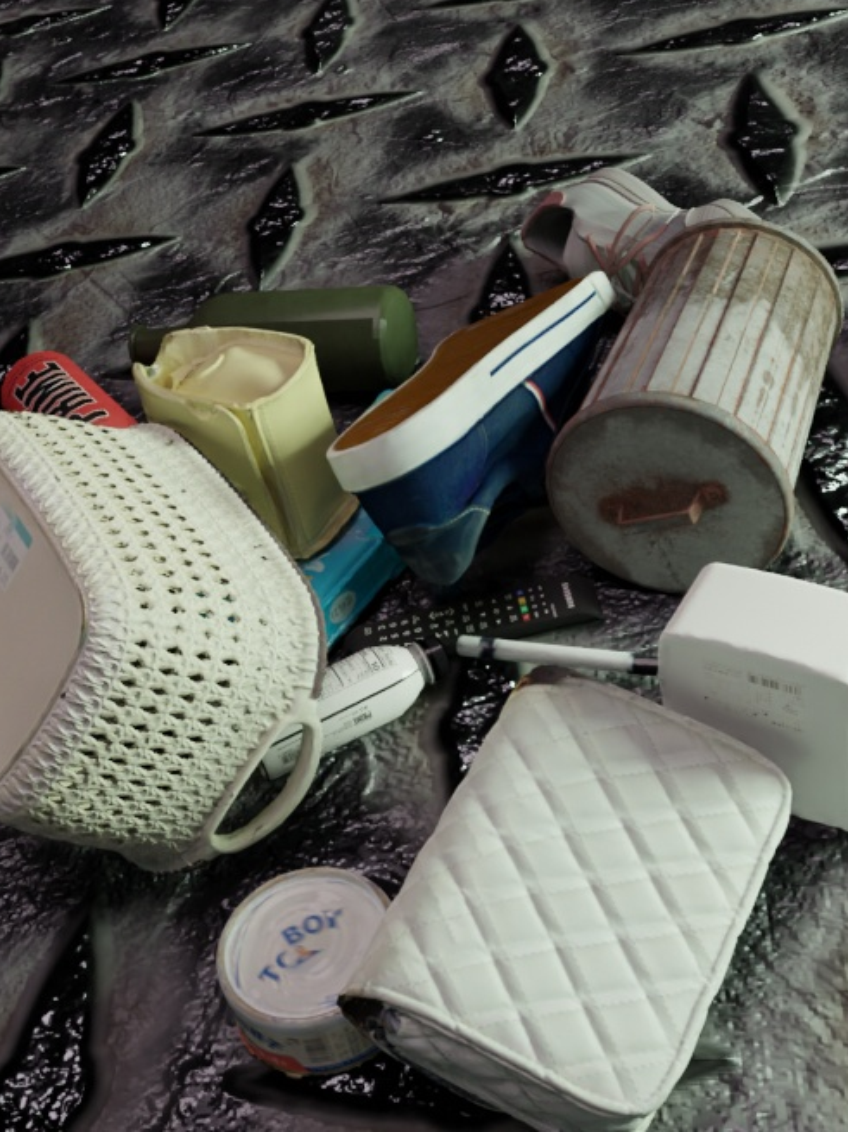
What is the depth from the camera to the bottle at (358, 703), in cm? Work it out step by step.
Edges: (261, 763), (434, 675)
Real size parallel to the image plane ≈ 10.3 cm
Apparent size = √((434 − 261)² + (763 − 675)²) = 194 px
Focal length ≈ 1580 px
Distance = focal length × real size ÷ apparent size = 1580 × 10.3 ÷ 194 = 83.9 cm
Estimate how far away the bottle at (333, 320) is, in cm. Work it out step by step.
Edges: (129, 350), (417, 338)
Real size parallel to the image plane ≈ 20.3 cm
Apparent size = √((417 − 129)² + (350 − 338)²) = 288 px
Distance = focal length × real size ÷ apparent size = 1580 × 20.3 ÷ 288 = 111.4 cm
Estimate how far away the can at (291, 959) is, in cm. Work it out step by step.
Edges: (306, 868), (306, 1076)
Real size parallel to the image plane ≈ 9.4 cm
Apparent size = 1076 − 868 = 208 px
Distance = focal length × real size ÷ apparent size = 1580 × 9.4 ÷ 208 = 71.4 cm
